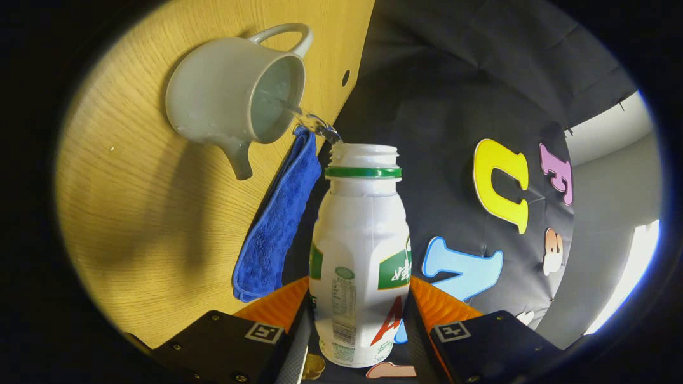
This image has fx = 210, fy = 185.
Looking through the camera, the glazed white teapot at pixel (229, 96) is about 7.1 cm away.
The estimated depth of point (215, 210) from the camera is 17.9 cm.
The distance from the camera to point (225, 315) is 6.4 cm.
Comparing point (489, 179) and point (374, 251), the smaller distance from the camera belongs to point (374, 251).
